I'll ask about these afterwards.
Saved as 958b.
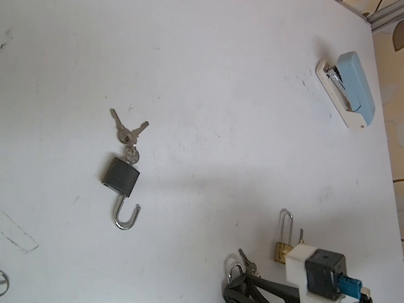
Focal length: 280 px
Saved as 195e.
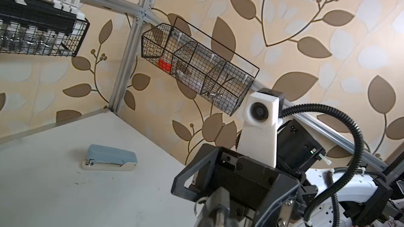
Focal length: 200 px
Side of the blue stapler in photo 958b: right.
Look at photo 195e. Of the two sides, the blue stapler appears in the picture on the left.
